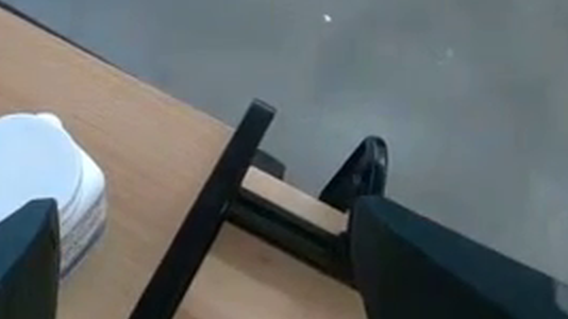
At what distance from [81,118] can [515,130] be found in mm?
1424

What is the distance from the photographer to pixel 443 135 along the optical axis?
155.8cm

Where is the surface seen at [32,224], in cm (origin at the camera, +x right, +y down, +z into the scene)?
(-3.4, 0.9, 9.1)

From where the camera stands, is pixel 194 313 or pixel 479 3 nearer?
pixel 194 313

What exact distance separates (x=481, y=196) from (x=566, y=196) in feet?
0.609

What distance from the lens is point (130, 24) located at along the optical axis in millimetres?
1485

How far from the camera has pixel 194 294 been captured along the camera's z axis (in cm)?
43.9

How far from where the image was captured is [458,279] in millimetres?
83

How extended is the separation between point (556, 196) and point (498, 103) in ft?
0.745

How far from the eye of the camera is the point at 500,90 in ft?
5.379

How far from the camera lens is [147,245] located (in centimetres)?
29.3

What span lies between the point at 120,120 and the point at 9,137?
0.101 meters

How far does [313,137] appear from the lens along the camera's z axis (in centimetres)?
148.2

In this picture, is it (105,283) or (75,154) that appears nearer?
(75,154)

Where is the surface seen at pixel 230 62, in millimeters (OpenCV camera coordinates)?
(-119, -211, 1507)

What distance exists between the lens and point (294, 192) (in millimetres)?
476

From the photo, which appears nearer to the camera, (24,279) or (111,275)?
(24,279)
